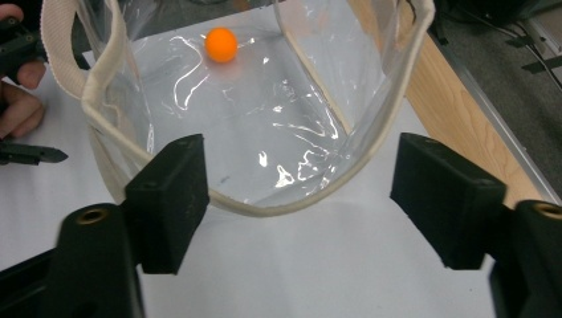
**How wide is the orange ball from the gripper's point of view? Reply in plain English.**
Somewhere near 0.039 metres.

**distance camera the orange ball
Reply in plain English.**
The orange ball sits about 0.353 metres away.

